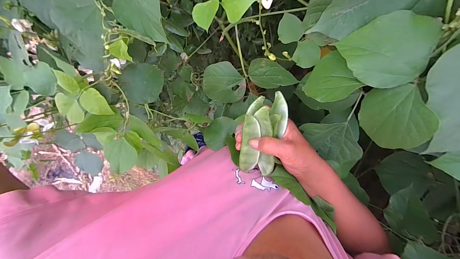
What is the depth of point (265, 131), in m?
0.298
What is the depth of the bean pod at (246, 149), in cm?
31.6
